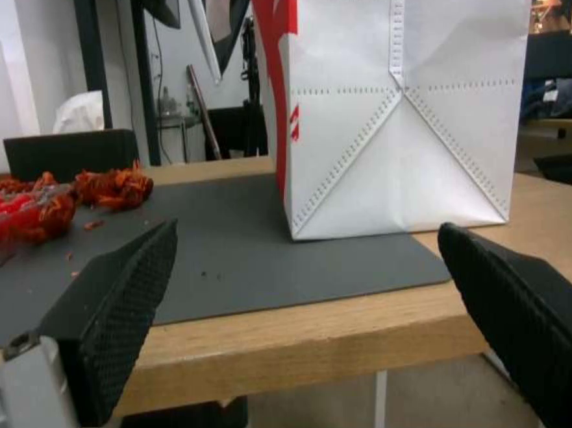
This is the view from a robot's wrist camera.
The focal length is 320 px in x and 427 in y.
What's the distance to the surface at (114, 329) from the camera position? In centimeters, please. 7.8
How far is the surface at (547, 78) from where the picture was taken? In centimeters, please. 111.6
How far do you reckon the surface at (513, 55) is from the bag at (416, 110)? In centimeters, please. 8.3
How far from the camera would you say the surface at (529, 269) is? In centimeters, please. 8.7
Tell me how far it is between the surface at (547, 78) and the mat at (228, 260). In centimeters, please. 134.8
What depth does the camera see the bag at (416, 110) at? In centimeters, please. 26.7
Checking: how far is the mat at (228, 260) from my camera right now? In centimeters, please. 26.3
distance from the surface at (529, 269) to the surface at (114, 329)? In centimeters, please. 11.1
